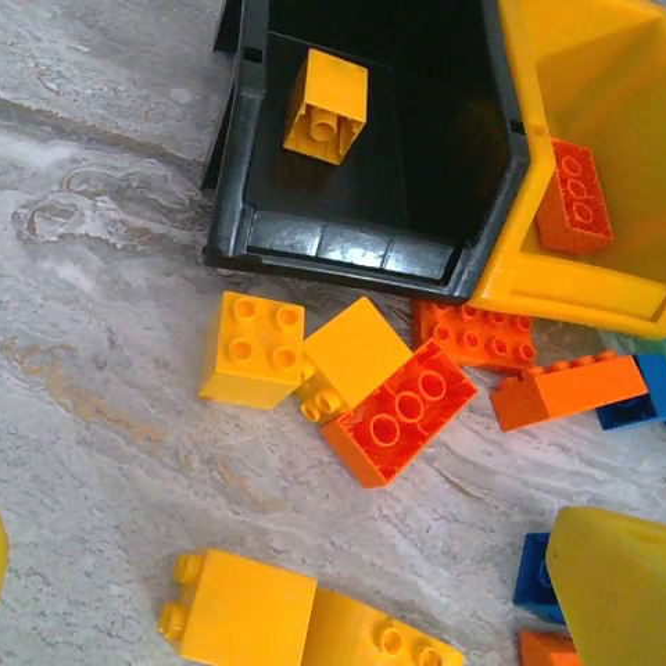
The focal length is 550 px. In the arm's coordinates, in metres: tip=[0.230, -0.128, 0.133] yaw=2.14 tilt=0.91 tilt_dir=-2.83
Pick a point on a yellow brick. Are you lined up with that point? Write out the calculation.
Yellow brick: pixel (242, 611)
Spot straight below the gripper: (183, 556)
Gap right in the image ≈ 0.019 m
Gap up in the image ≈ -0.015 m
Image right, in the arm's axes = (cos(yaw), sin(yaw)) = (cos(2.14), sin(2.14)) = (-0.539, 0.842)
Image up, in the arm's axes = (-sin(yaw), cos(yaw)) = (-0.842, -0.539)
Move = gap right × image right + gap up × image up = 0.019 × (-0.539, 0.842) + (-0.015) × (-0.842, -0.539) = (0.002, 0.024) m
New position = tip + move = (0.230, -0.128) + (0.002, 0.024) = (0.232, -0.104) m
Distance to move = √(0.002² + 0.024²) = 0.024 m
Lined up (within 0.02 m)? 0.024 ≥ 0.02, so no
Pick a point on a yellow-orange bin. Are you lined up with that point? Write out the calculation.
Yellow-orange bin: pixel (605, 83)
Spot straight below the gripper: (183, 556)
Gap right in the image ≈ 0.229 m
Gap up in the image ≈ 0.264 m
Image right, in the arm's axes = (cos(yaw), sin(yaw)) = (cos(2.14), sin(2.14)) = (-0.539, 0.842)
Image up, in the arm's axes = (-sin(yaw), cos(yaw)) = (-0.842, -0.539)
Move = gap right × image right + gap up × image up = 0.229 × (-0.539, 0.842) + 0.264 × (-0.842, -0.539) = (-0.346, 0.051) m
New position = tip + move = (0.230, -0.128) + (-0.346, 0.051) = (-0.116, -0.077) m
Distance to move = √((-0.346)² + 0.051²) = 0.350 m
Lined up (within 0.02 m)? 0.350 ≥ 0.02, so no
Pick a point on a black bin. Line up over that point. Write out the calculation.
Black bin: pixel (439, 172)
Spot straight below the gripper: (183, 556)
Gap right in the image ≈ 0.110 m
Gap up in the image ≈ 0.175 m
Image right, in the arm's axes = (cos(yaw), sin(yaw)) = (cos(2.14), sin(2.14)) = (-0.539, 0.842)
Image up, in the arm's axes = (-sin(yaw), cos(yaw)) = (-0.842, -0.539)
Move = gap right × image right + gap up × image up = 0.110 × (-0.539, 0.842) + 0.175 × (-0.842, -0.539) = (-0.207, -0.002) m
New position = tip + move = (0.230, -0.128) + (-0.207, -0.002) = (0.023, -0.130) m
Distance to move = √((-0.207)² + (-0.002)²) = 0.207 m
Lined up to begin with (within 0.02 m)? 0.207 ≥ 0.02, so no
